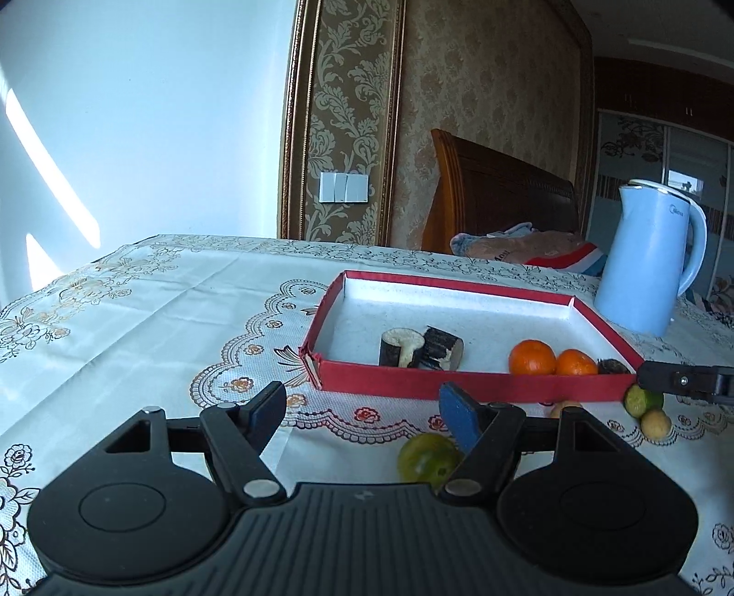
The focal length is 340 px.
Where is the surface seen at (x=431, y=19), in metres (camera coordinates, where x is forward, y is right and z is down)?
(1.009, 0.276, -1.152)

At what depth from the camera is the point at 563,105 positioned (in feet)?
6.374

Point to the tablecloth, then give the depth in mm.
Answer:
(152, 312), 340 mm

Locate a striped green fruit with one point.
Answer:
(427,459)

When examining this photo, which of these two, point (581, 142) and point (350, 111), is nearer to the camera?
point (350, 111)

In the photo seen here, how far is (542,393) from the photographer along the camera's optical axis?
0.243m

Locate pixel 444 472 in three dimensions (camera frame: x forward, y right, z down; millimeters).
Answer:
(164, 43, 89)

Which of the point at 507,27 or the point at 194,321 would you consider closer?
the point at 194,321

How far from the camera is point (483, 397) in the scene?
0.247 m

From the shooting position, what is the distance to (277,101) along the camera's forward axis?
2.574ft

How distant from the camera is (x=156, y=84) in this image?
61.5 cm

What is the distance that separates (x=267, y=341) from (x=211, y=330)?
0.063 meters

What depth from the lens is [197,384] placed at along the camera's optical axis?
0.241m

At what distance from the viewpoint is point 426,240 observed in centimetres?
134.6

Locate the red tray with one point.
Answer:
[459, 383]

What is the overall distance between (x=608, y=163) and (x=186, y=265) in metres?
3.958

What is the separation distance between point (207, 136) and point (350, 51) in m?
0.500

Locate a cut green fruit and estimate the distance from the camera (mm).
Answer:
[642,400], 216 mm

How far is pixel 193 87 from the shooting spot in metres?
0.673

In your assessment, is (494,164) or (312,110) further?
(494,164)

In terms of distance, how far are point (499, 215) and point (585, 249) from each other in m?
0.620
